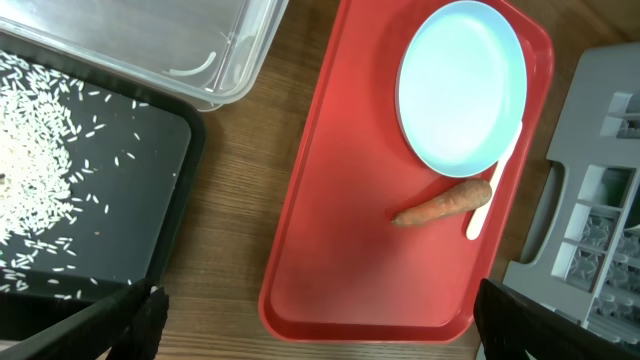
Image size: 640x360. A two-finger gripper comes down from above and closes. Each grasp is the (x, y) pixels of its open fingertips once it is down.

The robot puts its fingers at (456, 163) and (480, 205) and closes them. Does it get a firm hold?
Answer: No

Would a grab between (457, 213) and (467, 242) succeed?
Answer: No

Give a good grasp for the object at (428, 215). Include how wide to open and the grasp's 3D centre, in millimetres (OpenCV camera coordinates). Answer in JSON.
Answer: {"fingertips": [[431, 185], [439, 221]], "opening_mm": 47, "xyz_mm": [132, 26, 370]}

